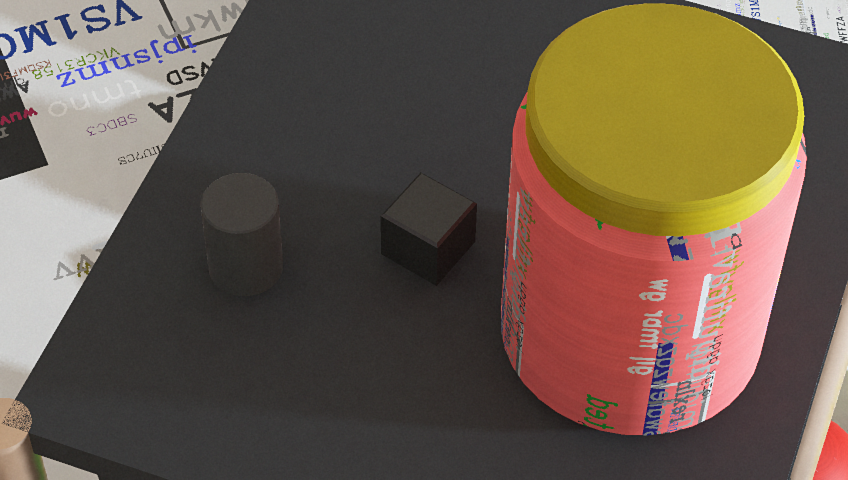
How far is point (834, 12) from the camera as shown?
54.15 inches

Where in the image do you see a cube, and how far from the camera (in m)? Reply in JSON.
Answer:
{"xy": [428, 228], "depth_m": 0.677}

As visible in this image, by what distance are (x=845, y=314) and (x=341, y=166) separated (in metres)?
0.260

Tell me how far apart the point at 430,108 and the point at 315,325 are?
103 millimetres

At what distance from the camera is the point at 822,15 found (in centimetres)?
137.4

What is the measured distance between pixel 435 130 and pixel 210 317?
0.112 metres

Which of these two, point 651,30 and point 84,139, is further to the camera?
point 84,139

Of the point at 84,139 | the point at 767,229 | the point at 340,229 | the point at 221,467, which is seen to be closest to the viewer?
the point at 767,229

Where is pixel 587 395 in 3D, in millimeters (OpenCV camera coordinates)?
(51, 48, 638)

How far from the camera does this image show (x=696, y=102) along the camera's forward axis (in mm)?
585

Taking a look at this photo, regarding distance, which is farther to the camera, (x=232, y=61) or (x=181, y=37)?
(x=181, y=37)

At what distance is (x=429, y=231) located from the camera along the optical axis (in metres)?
0.676

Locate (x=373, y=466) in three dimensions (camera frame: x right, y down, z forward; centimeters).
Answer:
(-1.6, 7.2, 64.8)

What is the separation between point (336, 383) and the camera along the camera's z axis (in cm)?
66.7

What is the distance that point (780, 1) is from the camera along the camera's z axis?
1.381 meters

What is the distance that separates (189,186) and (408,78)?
0.092m

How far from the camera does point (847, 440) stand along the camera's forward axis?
110.1 cm

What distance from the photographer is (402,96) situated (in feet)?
2.437
